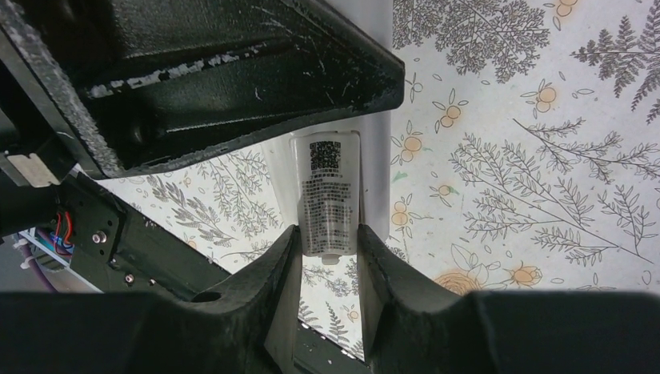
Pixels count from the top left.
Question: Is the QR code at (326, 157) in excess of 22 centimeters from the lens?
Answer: no

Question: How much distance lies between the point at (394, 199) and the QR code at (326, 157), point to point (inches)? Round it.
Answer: 6 inches

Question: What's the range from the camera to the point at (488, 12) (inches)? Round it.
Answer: 9 inches

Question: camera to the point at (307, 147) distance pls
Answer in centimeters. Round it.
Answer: 12 centimeters

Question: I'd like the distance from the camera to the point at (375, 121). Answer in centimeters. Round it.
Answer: 12 centimeters

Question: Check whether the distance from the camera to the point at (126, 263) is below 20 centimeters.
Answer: no

